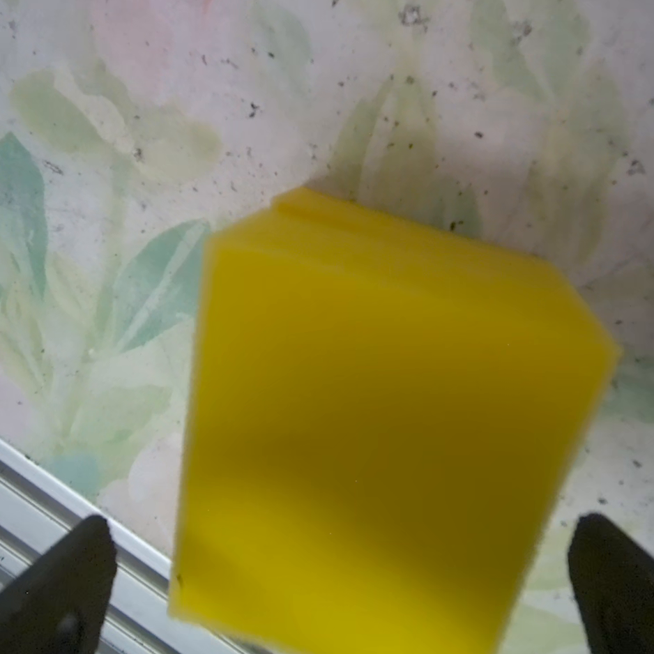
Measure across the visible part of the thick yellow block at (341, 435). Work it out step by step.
True span: about 6.8 cm
Edges: (192, 390), (557, 502)
Apparent span = sqrt((557 - 192)^2 + (502 - 390)^2) = 382 px
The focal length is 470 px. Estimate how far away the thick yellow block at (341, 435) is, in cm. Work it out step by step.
Distance from the camera = focal length * true span / apparent span = 470 * 6.8 / 382 = 8.4 cm
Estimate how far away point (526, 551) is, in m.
0.085
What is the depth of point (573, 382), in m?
0.075
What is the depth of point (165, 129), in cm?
13.5
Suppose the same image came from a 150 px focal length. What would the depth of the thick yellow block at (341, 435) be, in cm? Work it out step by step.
Distance from the camera = focal length * true span / apparent span = 150 * 6.8 / 382 = 2.7 cm
